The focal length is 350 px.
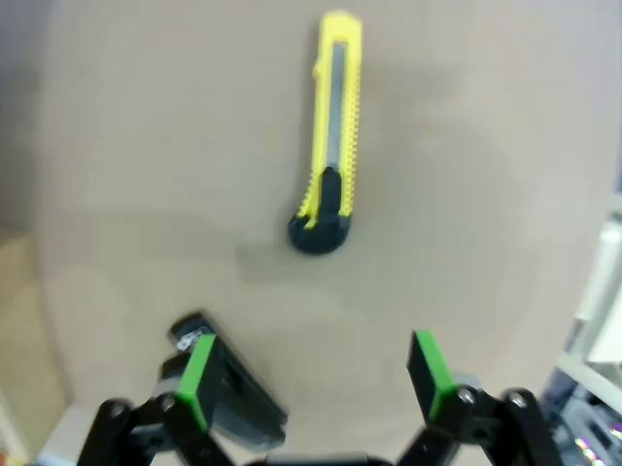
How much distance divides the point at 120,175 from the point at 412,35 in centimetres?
20.7

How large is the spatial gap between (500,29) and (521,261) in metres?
0.17

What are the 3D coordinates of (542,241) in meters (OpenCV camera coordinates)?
(0.180, 0.001, 0.234)

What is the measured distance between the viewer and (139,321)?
9.39 inches

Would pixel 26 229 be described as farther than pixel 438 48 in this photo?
Yes

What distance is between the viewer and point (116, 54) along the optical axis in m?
0.18

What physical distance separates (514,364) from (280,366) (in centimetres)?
21.0

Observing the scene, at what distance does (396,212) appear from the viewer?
22.2cm

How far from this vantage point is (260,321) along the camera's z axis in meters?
0.24

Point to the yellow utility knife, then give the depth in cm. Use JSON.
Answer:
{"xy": [329, 136], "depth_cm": 20.3}

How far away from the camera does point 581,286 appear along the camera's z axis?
9.88 inches

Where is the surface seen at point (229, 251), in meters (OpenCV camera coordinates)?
(-0.053, 0.008, 0.225)

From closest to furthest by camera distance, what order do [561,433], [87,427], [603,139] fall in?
[603,139] < [87,427] < [561,433]

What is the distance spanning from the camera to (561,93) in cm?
19.8

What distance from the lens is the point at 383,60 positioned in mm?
192

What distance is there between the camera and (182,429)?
8.3cm

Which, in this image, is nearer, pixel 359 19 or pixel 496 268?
pixel 359 19

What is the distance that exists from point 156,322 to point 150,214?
0.08 m
